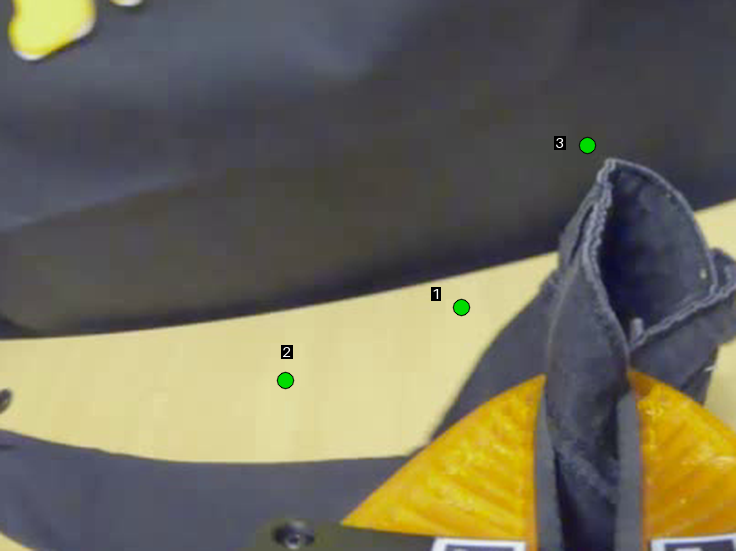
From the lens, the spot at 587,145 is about 455 millimetres away.
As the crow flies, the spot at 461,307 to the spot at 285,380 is 182 millimetres.
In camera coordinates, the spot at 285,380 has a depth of 540 millimetres.
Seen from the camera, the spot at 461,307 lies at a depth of 523 millimetres.
